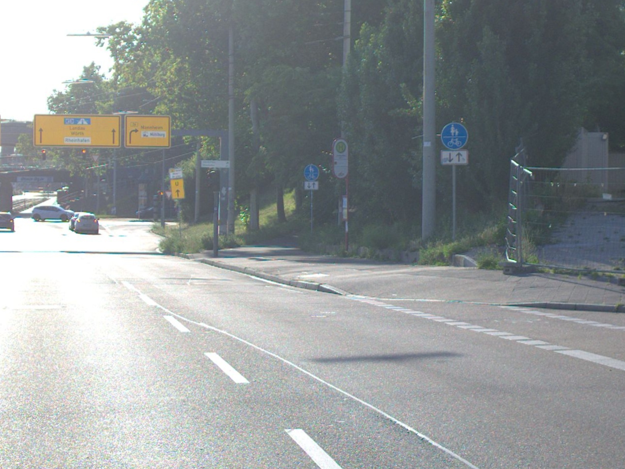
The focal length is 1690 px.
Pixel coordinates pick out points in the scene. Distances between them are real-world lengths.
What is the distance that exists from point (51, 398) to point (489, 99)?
3040cm

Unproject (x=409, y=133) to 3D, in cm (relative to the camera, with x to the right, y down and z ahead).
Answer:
(297, -305, 5174)

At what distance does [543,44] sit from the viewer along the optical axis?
142 feet

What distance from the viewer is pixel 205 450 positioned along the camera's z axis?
412 inches

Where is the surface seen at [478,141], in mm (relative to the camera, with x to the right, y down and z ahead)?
(3708, -2064, 37909)

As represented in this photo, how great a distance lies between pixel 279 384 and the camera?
46.6 ft

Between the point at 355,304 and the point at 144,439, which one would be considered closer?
the point at 144,439

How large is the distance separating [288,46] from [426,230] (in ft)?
107

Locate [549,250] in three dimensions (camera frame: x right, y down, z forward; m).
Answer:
(4.54, 0.31, 32.50)

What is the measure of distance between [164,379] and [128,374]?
0.64 m

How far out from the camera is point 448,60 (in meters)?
43.5

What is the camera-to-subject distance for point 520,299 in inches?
1071

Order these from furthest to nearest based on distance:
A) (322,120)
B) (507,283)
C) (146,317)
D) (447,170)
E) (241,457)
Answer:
(322,120) > (447,170) > (507,283) > (146,317) > (241,457)

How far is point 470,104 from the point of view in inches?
1744

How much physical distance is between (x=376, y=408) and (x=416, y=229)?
122 feet

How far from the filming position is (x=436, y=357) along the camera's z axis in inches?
649

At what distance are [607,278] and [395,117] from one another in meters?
23.5

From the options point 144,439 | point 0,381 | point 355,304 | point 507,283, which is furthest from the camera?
point 507,283

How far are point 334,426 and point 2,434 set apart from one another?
2.26 metres

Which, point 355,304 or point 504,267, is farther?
point 504,267

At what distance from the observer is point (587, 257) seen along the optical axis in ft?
109

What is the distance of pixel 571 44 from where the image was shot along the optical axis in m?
44.1

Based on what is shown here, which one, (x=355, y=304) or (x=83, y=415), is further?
(x=355, y=304)
